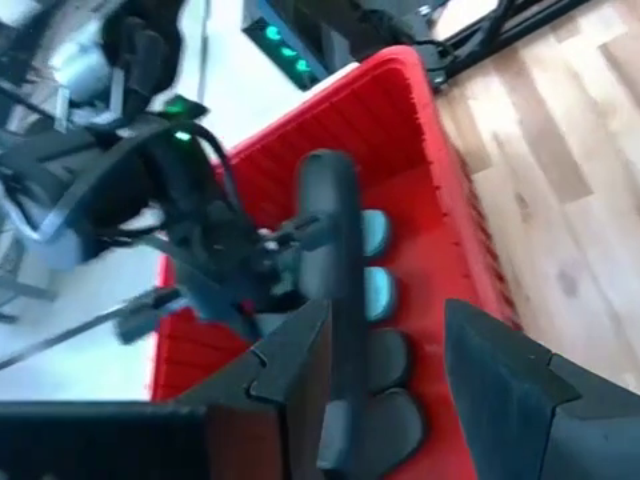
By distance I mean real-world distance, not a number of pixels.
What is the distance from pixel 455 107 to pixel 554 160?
0.639ft

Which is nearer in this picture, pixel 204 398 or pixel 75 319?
pixel 204 398

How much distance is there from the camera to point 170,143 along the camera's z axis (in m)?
0.287

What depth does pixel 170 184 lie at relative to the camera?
0.300 meters

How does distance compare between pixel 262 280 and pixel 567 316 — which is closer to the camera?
pixel 262 280

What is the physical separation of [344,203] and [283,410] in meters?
0.307

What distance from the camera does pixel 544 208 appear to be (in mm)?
527

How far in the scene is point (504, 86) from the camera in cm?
63.7

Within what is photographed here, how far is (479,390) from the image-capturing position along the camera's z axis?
7.7 cm

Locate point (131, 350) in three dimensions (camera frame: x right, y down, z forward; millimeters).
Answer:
(-1082, 635, 2570)

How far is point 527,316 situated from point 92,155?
0.463m

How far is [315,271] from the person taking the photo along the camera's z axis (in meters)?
0.355

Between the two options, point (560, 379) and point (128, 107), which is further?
point (128, 107)

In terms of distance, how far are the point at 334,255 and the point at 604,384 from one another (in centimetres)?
30.2

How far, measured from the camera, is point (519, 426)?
62 millimetres

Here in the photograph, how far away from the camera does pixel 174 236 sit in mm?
314

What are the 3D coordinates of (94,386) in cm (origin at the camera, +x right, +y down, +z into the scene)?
(-133.5, 86.8, 265.4)

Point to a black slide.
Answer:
(338, 227)
